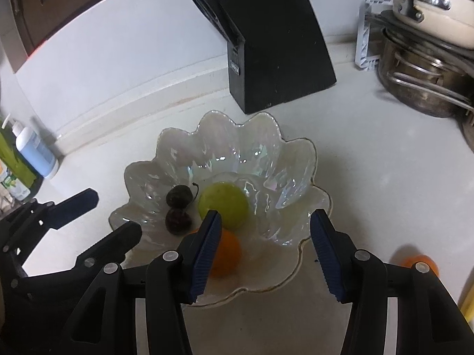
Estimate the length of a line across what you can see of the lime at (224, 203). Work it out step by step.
True size ~ 4.7 cm
Endpoints: (200, 194), (248, 213)
Apparent size = sqrt((248 - 200)**2 + (213 - 194)**2) = 52 px
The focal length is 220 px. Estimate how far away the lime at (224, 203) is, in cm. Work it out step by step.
Depth = focal length * true size / apparent size = 220 * 4.7 / 52 = 19.9 cm
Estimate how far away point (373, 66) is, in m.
0.39
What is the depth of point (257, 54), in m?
0.26
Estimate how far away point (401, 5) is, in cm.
22.5
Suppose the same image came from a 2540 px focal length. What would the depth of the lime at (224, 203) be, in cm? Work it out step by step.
Depth = focal length * true size / apparent size = 2540 * 4.7 / 52 = 229.6 cm
